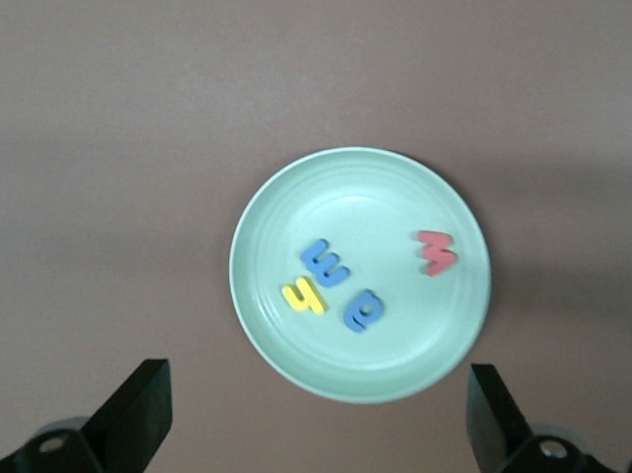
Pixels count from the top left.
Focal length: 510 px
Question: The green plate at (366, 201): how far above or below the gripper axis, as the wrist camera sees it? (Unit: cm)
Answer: up 3.9 centimeters

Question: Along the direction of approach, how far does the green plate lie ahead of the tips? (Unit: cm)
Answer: 23.2 centimeters

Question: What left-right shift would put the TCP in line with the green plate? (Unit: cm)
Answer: right 2.1 centimeters

